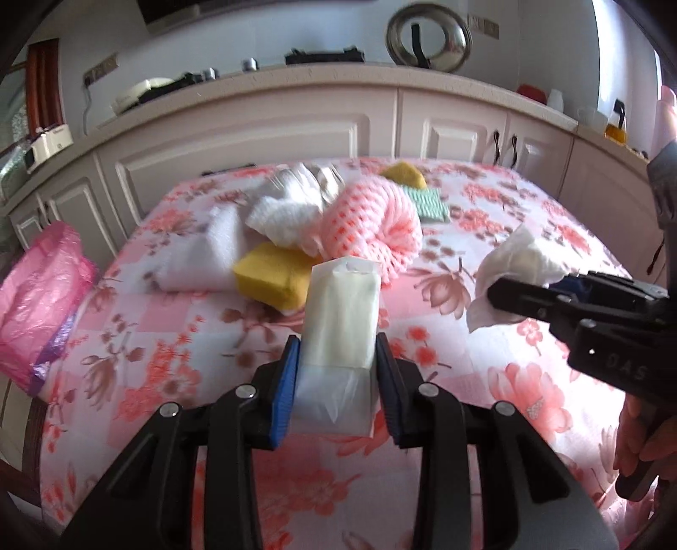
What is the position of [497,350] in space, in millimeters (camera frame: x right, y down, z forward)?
(123, 56, 169)

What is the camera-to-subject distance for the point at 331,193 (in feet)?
1.056

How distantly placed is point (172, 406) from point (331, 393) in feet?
0.202

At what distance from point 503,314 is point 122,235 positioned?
2.786 feet

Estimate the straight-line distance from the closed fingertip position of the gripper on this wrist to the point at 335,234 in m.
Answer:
0.083

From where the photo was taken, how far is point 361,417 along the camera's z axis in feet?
0.320

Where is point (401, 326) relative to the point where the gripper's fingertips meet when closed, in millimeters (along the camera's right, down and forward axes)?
(49, 1, 61)

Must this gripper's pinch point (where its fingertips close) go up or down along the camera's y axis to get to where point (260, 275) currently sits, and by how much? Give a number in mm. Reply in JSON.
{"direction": "up", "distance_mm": 37}

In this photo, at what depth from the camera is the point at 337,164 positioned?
1.518 ft

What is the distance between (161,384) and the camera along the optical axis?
0.499 feet

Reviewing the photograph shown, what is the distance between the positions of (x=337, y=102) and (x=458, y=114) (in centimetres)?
27.1

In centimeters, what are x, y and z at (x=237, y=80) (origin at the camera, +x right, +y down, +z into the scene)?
(-18.5, -36.5, 35.1)

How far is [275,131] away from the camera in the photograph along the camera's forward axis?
46.0cm

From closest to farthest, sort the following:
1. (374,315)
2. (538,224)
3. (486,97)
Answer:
1. (374,315)
2. (538,224)
3. (486,97)

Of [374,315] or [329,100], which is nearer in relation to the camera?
[374,315]

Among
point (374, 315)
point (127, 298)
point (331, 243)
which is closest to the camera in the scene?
point (374, 315)

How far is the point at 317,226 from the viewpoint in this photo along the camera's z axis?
0.620 ft

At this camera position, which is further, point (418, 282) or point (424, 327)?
point (418, 282)

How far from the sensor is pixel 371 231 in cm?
18.8

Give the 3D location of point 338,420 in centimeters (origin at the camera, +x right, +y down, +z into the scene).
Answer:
(0.0, 5.8, 9.6)

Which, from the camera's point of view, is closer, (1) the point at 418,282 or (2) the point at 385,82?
(1) the point at 418,282

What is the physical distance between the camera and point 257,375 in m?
0.092

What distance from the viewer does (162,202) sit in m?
0.395

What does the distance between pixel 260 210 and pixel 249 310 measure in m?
0.084

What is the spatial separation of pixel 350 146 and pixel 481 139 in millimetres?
322

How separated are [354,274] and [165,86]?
2.669 ft

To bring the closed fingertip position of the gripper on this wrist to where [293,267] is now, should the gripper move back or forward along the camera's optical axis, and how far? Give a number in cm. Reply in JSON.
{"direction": "forward", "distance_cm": 6.3}
